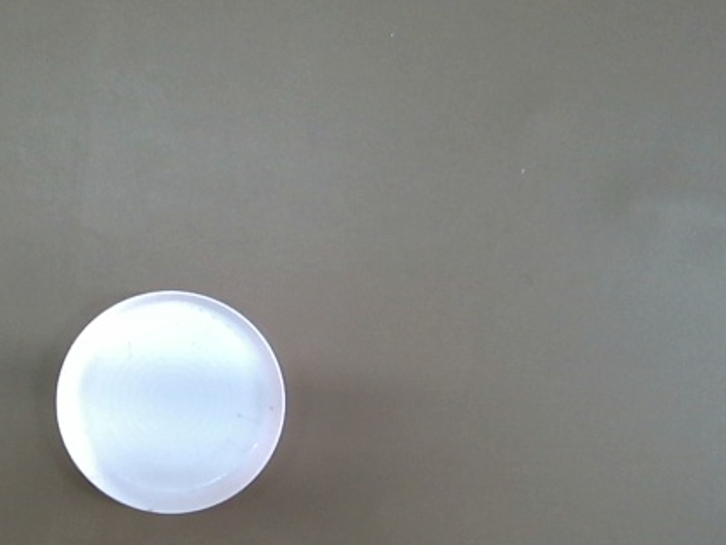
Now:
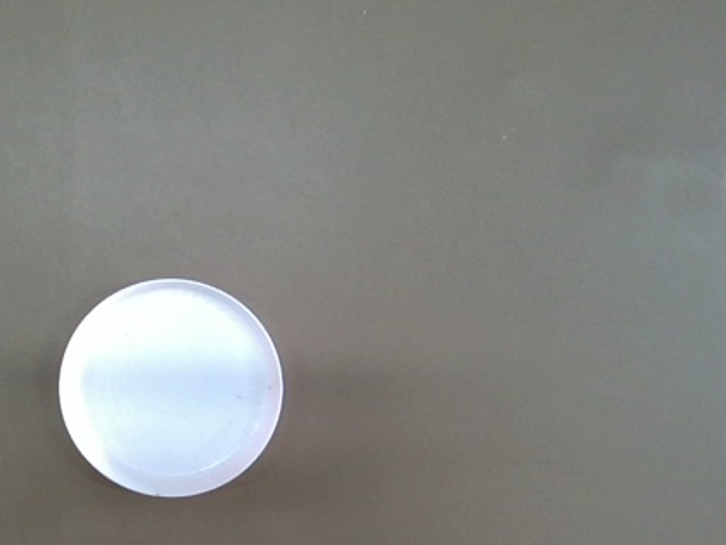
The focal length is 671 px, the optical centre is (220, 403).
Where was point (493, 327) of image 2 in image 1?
[500, 360]
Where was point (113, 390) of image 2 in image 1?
[112, 400]
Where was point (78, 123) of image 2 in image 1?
[94, 127]
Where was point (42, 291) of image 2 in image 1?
[45, 295]
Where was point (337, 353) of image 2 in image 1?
[342, 377]
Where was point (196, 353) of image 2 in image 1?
[199, 368]
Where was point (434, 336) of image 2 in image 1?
[441, 365]
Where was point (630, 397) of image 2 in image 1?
[631, 438]
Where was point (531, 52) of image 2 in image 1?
[555, 87]
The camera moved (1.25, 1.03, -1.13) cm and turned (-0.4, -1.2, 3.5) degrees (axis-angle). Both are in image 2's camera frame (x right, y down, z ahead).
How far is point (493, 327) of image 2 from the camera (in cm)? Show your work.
Match in image 1: (500, 360)
Lens distortion: small
Corrected for the turn = (500, 360) rotated by (0.4, 1.2, -3.5) degrees = (513, 337)
Disparity in x = 513 - 493 = 20 px
Pixels from centre = 513 - 220 = 293 px
Depth = (focal length * move right - pixels from centre * move ahead) / disparity = (671 * 1.25 - 293 * (-1.13)) / 20 = (838.75 - (-331.09)) / 20 = 1169.84 / 20 = 58.5 cm
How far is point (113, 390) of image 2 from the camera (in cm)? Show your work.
Match in image 1: (112, 400)
Lens distortion: small
Corrected for the turn = (112, 400) rotated by (0.4, 1.2, -3.5) degrees = (126, 401)
Disparity in x = 126 - 113 = 13 px
Pixels from centre = 126 - 220 = -94 px
Depth = (focal length * move right - pixels from centre * move ahead) / disparity = (671 * 1.25 - (-94) * (-1.13)) / 13 = (838.75 - 106.22) / 13 = 732.53 / 13 = 56.3 cm
